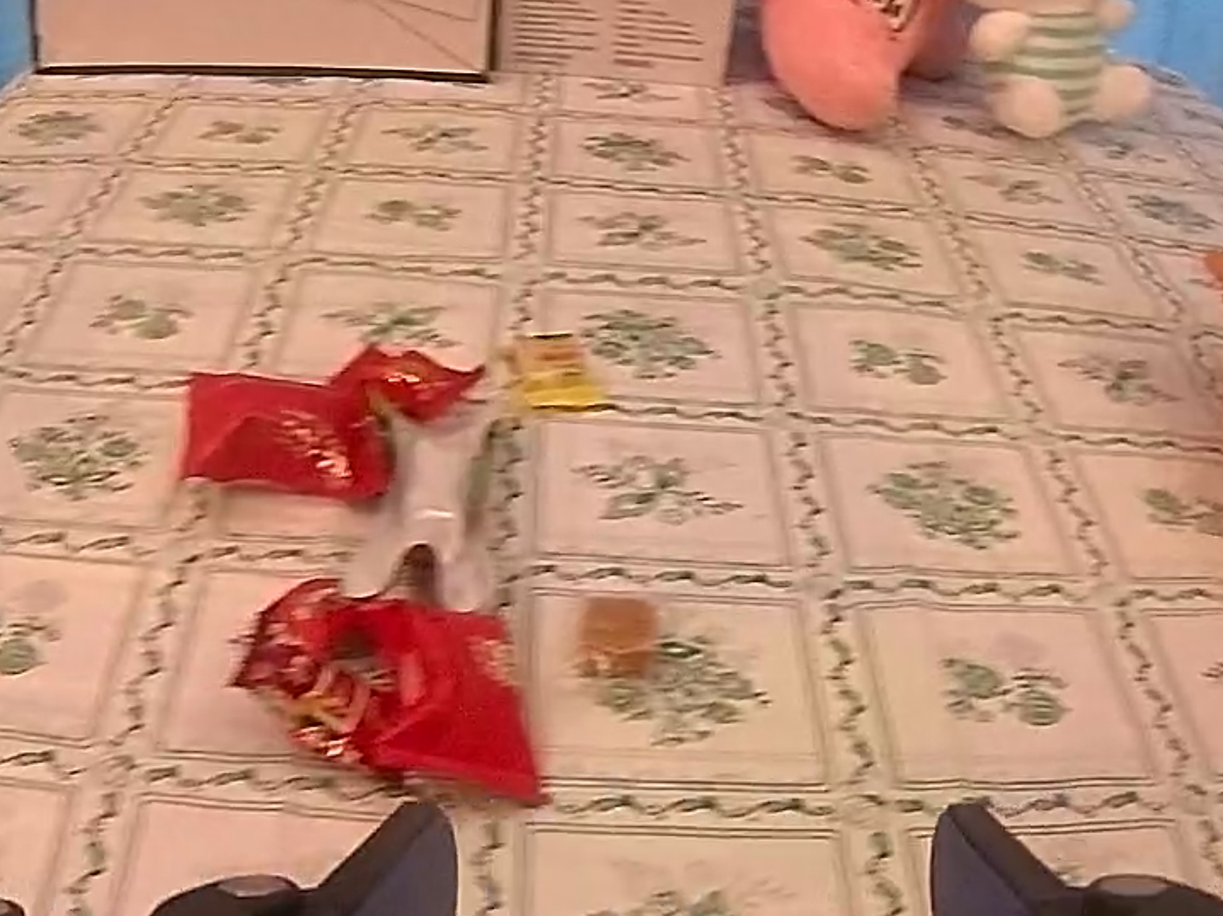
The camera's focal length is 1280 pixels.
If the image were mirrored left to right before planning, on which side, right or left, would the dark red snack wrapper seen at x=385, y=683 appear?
right
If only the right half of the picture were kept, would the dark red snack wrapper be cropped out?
yes
